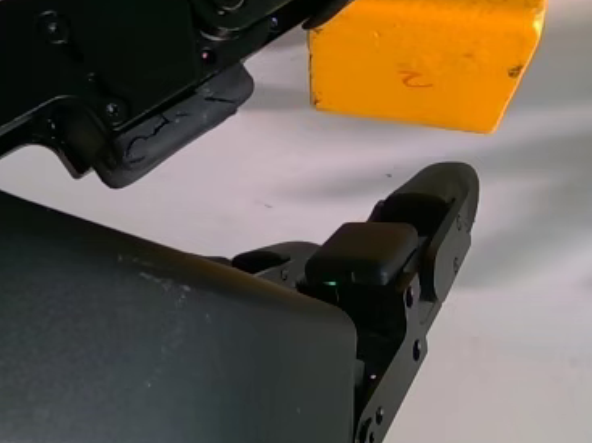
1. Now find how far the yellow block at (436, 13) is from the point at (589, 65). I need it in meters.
0.100 meters
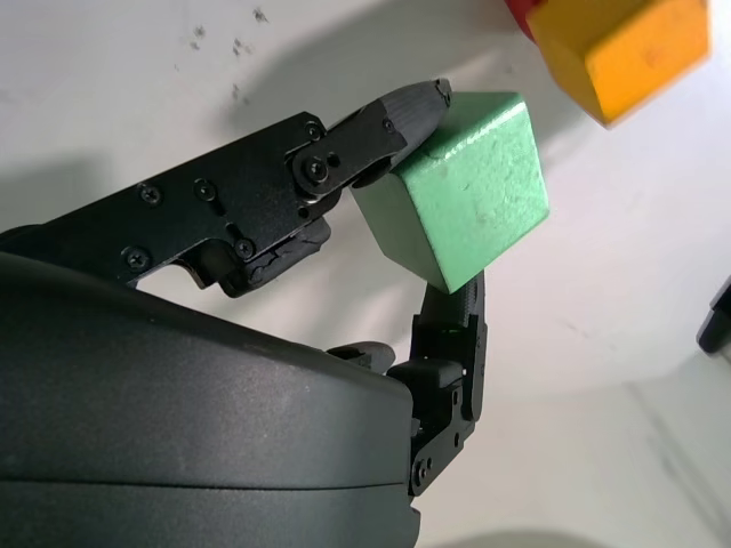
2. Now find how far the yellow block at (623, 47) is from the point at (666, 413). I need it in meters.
1.175 meters
